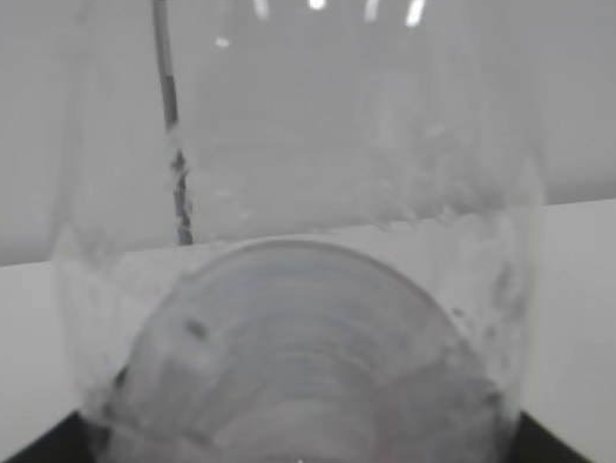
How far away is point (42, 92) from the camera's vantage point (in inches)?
12.09

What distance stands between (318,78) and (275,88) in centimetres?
2.8

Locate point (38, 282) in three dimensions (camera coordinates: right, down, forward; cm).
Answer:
(-15.3, 2.9, 32.6)

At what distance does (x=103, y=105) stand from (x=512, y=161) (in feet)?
0.872

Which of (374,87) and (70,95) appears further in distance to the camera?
(374,87)

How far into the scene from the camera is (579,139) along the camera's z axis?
1.318 feet

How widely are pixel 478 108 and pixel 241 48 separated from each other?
158mm

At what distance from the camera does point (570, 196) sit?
42.6cm

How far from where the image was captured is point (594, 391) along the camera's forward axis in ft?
0.828

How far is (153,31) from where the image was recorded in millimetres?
319

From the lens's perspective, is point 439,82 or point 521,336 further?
point 439,82

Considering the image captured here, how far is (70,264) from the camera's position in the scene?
331 mm

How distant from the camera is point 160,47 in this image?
0.325m

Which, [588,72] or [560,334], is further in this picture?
[588,72]

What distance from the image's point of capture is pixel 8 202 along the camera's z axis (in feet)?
1.102

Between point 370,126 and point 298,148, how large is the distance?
0.049 m

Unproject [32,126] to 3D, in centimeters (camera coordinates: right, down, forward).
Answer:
(-15.2, -5.8, 31.5)

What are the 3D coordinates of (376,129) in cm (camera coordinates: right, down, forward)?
(4.4, -6.5, 37.1)

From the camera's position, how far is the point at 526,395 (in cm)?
25.1

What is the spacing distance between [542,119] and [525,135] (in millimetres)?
15

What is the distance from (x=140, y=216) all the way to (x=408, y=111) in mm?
181
